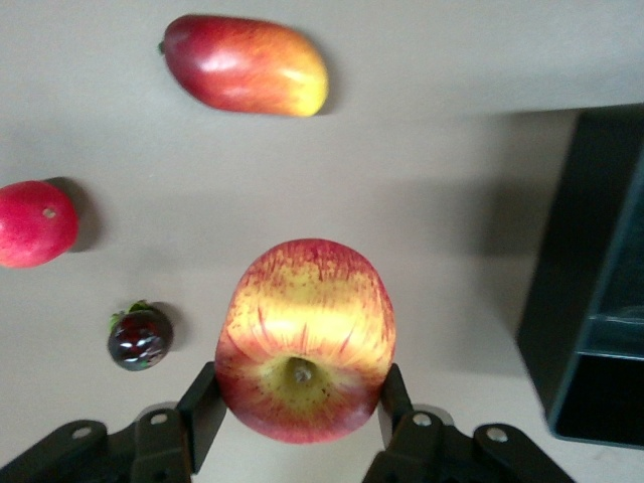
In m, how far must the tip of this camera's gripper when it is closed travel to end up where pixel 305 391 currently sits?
0.025

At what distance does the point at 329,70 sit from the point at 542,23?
15.8cm

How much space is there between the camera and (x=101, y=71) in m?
0.323

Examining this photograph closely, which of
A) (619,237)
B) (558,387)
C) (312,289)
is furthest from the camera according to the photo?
(558,387)

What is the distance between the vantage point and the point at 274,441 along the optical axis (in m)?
0.465

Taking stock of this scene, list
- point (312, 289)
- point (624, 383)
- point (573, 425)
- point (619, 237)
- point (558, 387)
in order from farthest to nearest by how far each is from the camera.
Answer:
1. point (624, 383)
2. point (573, 425)
3. point (558, 387)
4. point (619, 237)
5. point (312, 289)

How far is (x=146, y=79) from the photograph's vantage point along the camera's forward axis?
0.322 meters

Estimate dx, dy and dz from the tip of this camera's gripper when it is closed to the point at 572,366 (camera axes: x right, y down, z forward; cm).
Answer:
(18.6, 2.4, 11.0)

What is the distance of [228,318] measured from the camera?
13.7 cm

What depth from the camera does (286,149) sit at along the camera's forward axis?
333 mm

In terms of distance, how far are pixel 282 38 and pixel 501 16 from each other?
0.527ft

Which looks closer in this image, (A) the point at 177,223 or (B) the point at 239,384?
(B) the point at 239,384

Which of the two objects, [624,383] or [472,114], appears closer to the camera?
[472,114]

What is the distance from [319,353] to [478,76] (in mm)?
266

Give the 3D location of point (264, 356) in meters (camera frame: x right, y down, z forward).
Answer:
(-0.020, 0.037, 0.129)

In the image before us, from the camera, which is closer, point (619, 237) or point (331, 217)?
point (619, 237)

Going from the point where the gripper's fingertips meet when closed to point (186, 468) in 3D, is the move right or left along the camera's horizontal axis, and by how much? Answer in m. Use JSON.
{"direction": "left", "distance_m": 0.021}

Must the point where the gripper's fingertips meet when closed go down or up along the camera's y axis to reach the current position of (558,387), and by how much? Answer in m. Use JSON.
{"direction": "down", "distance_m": 0.042}

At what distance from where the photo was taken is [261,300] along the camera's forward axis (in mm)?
131

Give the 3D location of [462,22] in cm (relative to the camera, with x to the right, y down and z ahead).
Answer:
(10.1, -16.4, 28.5)

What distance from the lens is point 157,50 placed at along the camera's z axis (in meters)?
0.312

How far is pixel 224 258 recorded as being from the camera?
37.8 centimetres

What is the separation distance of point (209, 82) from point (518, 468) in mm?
274

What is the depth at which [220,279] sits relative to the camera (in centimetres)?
38.7

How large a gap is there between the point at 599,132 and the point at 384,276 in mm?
198

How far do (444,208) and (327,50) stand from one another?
16.1 centimetres

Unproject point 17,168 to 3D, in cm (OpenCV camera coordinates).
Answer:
(-29.0, -7.3, 36.5)
